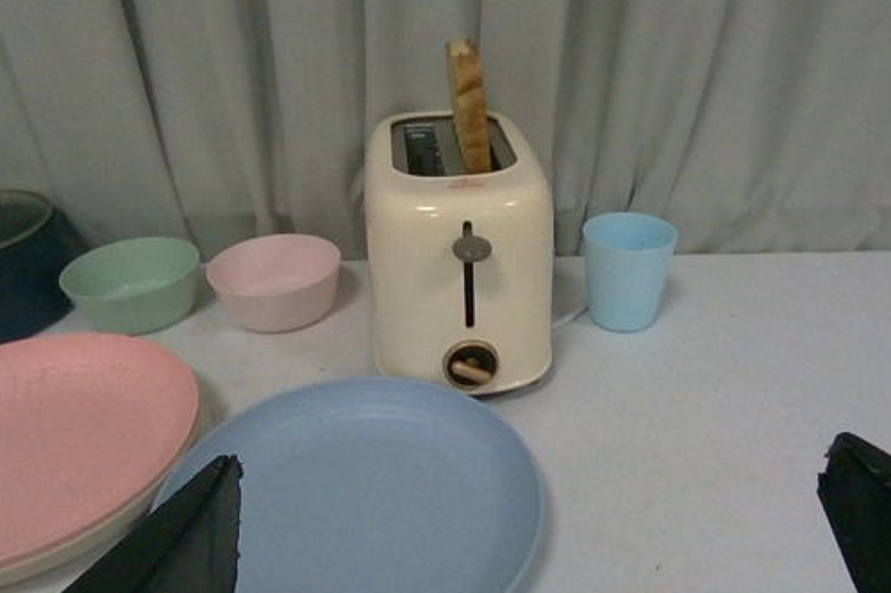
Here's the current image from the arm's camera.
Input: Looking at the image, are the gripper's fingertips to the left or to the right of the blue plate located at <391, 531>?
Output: right
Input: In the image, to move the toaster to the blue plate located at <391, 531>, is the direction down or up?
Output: down
